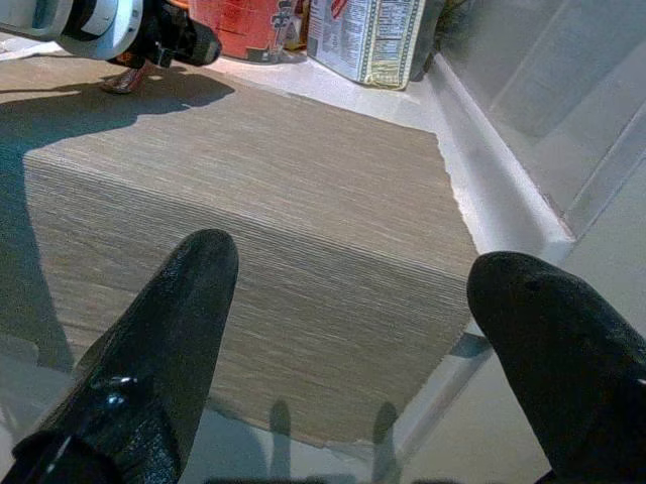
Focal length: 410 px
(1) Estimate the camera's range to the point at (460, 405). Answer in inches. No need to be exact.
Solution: 10 inches
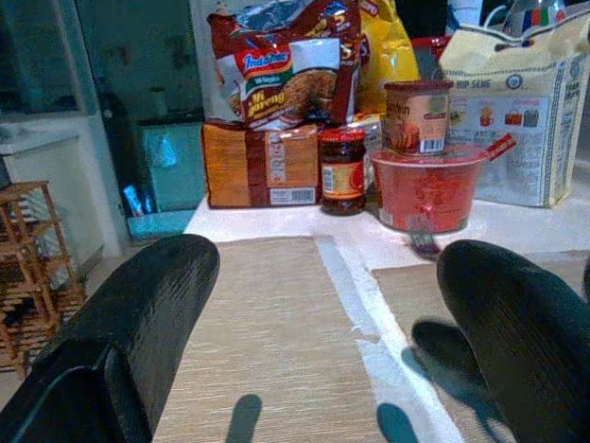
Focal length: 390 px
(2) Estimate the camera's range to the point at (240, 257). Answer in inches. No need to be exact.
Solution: 15 inches
